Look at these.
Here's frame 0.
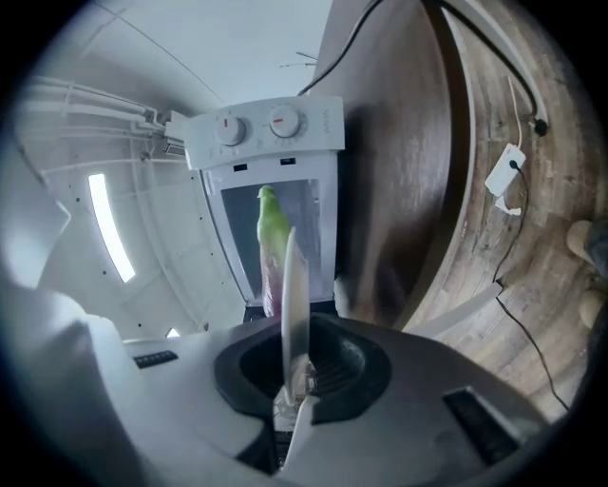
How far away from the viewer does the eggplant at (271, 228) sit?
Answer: Roughly 110 millimeters
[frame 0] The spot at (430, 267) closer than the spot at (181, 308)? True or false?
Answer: True
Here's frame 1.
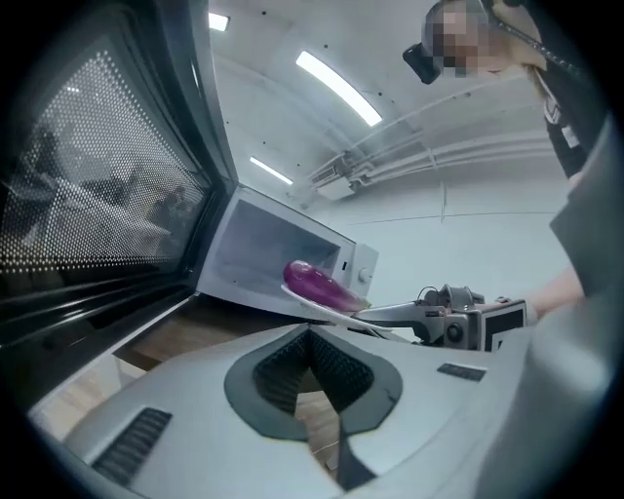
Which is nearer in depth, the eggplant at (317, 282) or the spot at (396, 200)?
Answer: The eggplant at (317, 282)
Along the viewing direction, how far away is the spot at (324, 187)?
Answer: Roughly 3350 millimeters
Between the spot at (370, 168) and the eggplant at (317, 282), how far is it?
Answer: Roughly 2929 millimeters
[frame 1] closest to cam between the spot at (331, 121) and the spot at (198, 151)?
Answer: The spot at (198, 151)
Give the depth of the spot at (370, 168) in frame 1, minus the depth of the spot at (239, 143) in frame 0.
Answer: 2267 millimeters
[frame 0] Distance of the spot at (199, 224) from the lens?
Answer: Roughly 3178 millimeters
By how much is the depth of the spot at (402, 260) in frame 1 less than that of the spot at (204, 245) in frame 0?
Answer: 1406 millimeters
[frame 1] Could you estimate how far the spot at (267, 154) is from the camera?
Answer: Roughly 3457 millimeters
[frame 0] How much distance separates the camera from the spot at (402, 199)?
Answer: Roughly 111 millimeters
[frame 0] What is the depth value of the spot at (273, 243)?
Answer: Roughly 111 millimeters
